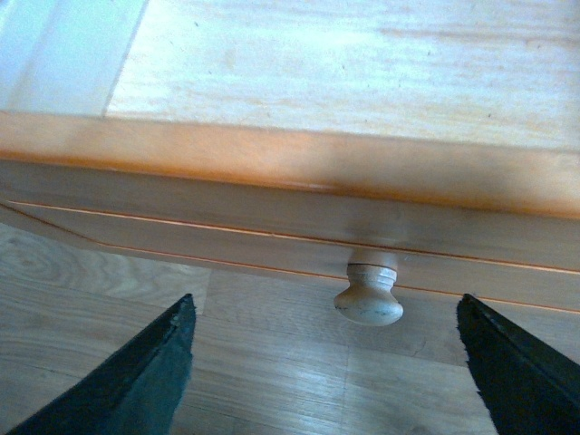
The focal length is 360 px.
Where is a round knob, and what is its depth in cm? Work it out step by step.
Pixel: (369, 294)
Opposite edges: (365, 325), (375, 265)
Span in the image = sqrt((375 - 365)^2 + (325 - 265)^2) = 61 px
Physical span: about 2.1 cm
Distance from the camera = focal length * physical span / span in the image = 360 * 2.1 / 61 = 12.4 cm
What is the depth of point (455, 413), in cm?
39.5
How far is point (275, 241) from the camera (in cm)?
11.9
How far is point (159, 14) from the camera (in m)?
0.238
